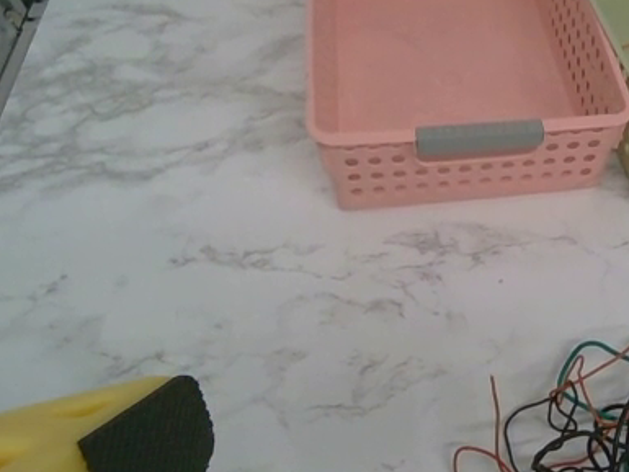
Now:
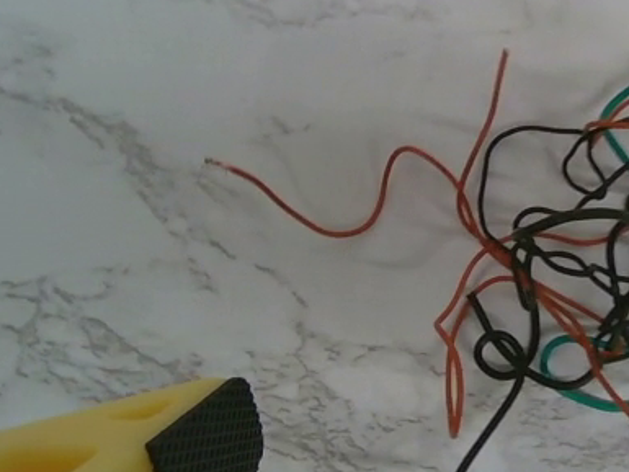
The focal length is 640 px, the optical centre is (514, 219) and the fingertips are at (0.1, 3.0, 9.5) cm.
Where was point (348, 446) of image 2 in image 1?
out of view
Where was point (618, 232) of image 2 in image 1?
[591, 445]
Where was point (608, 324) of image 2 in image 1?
out of view
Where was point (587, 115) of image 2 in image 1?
[550, 387]
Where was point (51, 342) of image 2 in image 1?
out of view
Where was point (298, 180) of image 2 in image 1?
out of view
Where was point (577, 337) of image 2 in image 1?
out of view
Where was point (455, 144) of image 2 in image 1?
[485, 435]
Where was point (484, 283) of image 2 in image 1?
out of view
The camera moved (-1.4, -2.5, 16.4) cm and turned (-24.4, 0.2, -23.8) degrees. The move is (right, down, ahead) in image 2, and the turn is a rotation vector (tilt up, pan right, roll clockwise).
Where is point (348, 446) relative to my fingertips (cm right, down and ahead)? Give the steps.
Same point in image 1: out of view, so can't triangulate
Depth by eye ≈ 19.2 cm
Right of the camera = (x − centre x) × depth / focal length = (348 − 514) × 19.2 / 640 = -5.0 cm
Down from the camera = (y − centre y) × depth / focal length = (446 − 219) × 19.2 / 640 = 6.8 cm
Offset = (right, down, depth) − fingertips = (-5.0, 6.8, 19.2) − (0.1, 3.0, 9.5) = (-5.1, 3.8, 9.7) cm
Between the fingers? no
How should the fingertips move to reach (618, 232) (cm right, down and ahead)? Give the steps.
Same point in image 1: (591, 445)
Lens distortion: small
Corrected for the turn = (591, 445) rotated by (24.4, -0.2, 23.8) degrees = (547, 181)
Shift in x = 547 − 618 = -71 px
Pixels from centre = 547 − 514 = 33 px
Depth = (focal length × move right − pixels from centre × move ahead) / shift = (640 × (-1.4) − 33 × 16.4) / (-71) = (-896 − 541.2) / (-71) = -1437.2 / (-71) = 20.2 cm
Right of the camera = (x − centre x) × depth / focal length = (618 − 514) × 20.2 / 640 = 3.3 cm
Down from the camera = (y − centre y) × depth / focal length = (232 − 219) × 20.2 / 640 = 0.4 cm
Offset = (right, down, depth) − fingertips = (3.3, 0.4, 20.2) − (0.1, 3.0, 9.5) = (3.2, -2.6, 10.7) cm
Between the fingers? no
